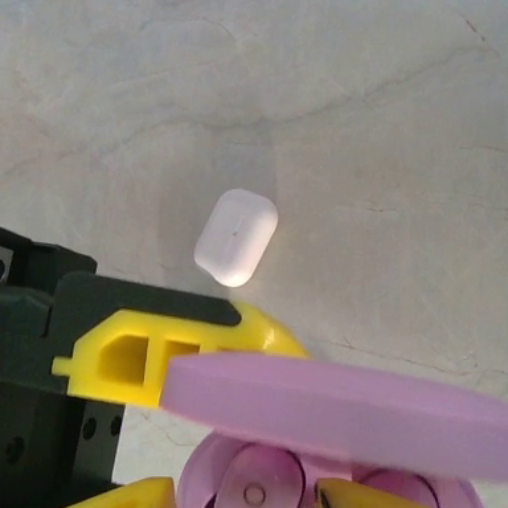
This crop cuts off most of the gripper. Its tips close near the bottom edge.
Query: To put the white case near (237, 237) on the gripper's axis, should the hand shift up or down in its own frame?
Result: You'd move down.
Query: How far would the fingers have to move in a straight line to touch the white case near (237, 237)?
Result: The white case near (237, 237) is 24 centimetres away.
